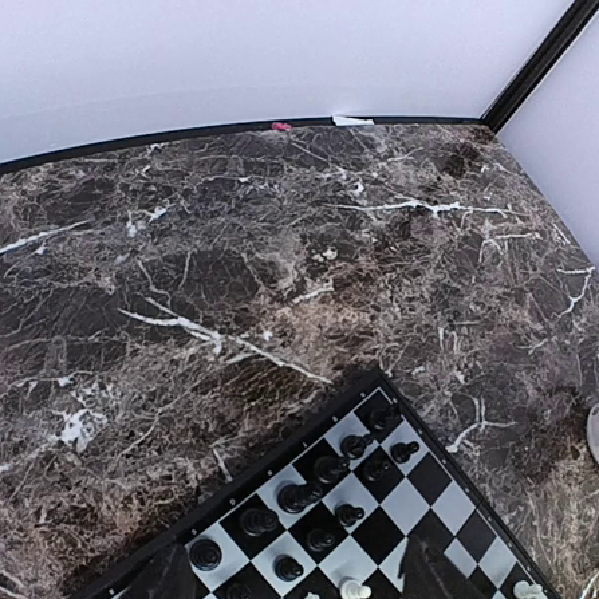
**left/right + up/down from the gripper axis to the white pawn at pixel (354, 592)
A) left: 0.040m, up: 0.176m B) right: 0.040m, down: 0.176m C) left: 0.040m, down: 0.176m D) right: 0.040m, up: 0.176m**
B

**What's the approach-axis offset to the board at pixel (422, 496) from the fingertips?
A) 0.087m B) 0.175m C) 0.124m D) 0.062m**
B

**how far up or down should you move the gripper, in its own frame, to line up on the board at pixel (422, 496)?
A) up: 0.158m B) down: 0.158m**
B

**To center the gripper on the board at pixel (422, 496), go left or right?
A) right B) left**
A

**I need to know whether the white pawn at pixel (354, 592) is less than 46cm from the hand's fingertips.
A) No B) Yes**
B

